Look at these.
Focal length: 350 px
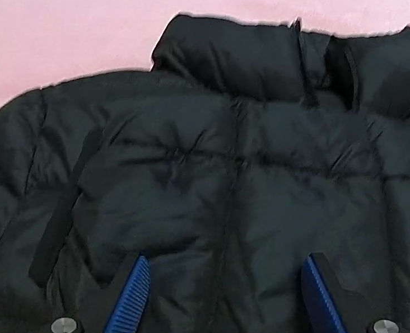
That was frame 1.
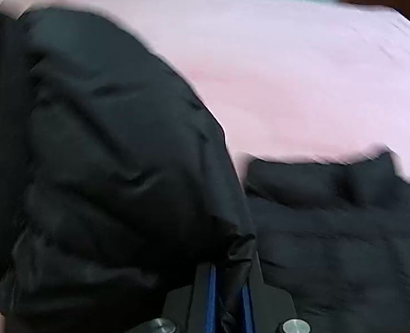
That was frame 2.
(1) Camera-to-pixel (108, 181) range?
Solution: About 0.089 m.
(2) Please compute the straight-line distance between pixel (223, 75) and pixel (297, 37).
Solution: About 0.365 m.
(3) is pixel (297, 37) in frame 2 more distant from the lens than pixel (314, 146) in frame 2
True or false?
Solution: True.
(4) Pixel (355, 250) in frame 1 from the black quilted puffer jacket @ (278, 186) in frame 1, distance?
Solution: About 0.043 m.
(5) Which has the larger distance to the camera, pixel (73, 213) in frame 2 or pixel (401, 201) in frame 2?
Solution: Pixel (401, 201) in frame 2.
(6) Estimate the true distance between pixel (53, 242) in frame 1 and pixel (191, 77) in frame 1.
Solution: About 0.134 m.
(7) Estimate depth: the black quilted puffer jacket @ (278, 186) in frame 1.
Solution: About 0.147 m.
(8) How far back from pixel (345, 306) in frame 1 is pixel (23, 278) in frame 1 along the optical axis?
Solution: About 0.059 m.
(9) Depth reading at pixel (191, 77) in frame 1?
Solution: About 0.221 m.
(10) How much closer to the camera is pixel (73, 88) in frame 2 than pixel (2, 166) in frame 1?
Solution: 0.092 m.
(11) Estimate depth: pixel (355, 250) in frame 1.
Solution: About 0.130 m.
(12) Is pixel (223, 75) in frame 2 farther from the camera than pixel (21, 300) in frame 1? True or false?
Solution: True.
